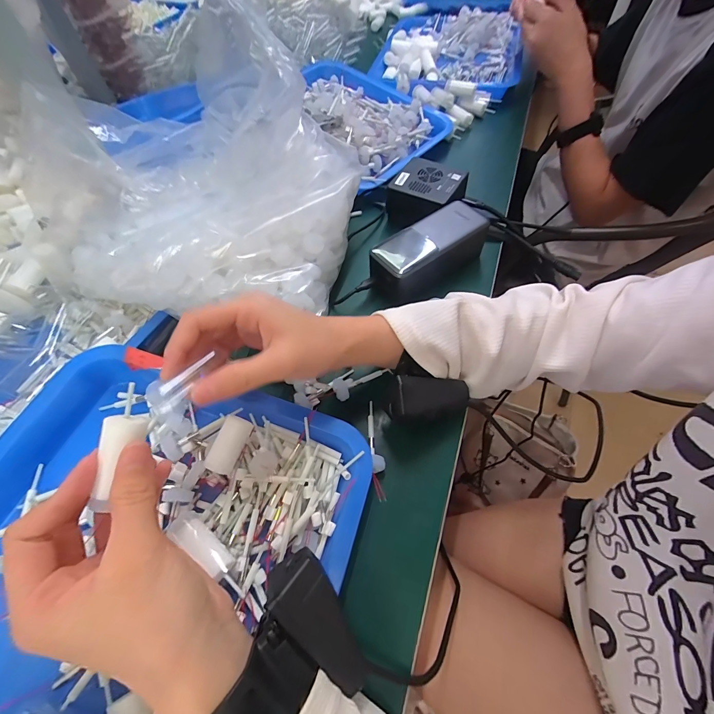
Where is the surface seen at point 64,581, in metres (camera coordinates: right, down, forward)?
(-0.134, 0.103, 0.153)

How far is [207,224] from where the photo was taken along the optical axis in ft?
0.99

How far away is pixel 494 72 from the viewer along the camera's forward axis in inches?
25.23

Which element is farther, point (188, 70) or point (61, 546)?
point (188, 70)

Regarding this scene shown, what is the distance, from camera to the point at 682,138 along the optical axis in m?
0.44

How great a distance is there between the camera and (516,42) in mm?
671

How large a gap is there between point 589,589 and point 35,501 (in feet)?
1.53

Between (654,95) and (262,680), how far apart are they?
816 millimetres

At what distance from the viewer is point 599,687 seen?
1.013 ft

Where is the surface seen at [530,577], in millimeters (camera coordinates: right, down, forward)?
(201, 255, 388)

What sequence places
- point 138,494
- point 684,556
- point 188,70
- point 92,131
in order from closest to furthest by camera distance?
point 138,494, point 684,556, point 92,131, point 188,70

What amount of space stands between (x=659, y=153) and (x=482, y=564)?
0.61 metres

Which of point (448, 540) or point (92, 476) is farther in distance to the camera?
point (448, 540)

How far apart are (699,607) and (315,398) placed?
0.33 m

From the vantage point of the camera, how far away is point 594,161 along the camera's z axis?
571 millimetres

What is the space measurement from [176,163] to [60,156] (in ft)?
0.38

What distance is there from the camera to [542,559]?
1.288ft

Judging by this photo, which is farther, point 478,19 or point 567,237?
point 478,19

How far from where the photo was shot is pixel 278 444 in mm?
270

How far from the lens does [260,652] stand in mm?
165

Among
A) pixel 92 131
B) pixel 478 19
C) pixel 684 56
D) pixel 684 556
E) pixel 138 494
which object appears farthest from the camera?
pixel 478 19

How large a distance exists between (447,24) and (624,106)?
1.308 ft

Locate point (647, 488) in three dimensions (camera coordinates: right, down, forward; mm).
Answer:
(224, 102, 258)
